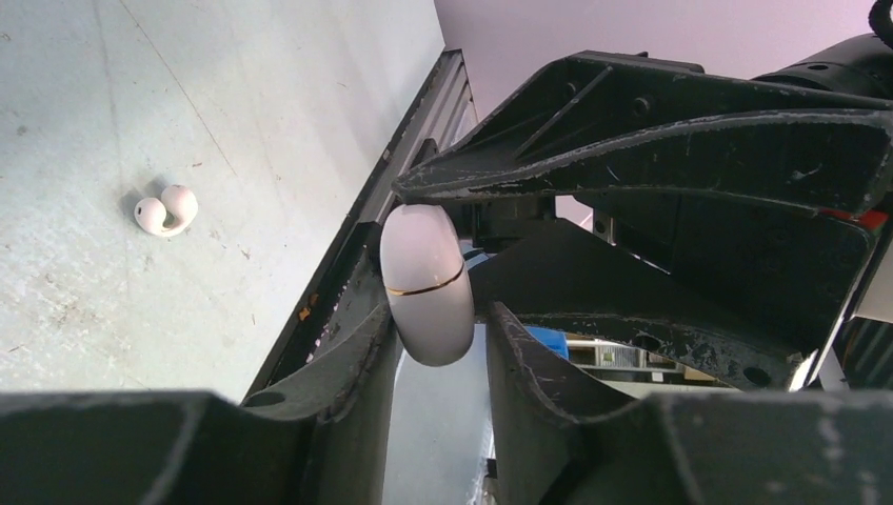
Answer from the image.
Give me the longest visible dimension of the white earbud seen at (178, 202).
2.7 centimetres
Before I do anything, I need to know how wide the white earbud seen at (178, 202) is.
1.9 centimetres
What's the distance to the white earbud seen at (178, 202) from the camera position?
21.6 centimetres
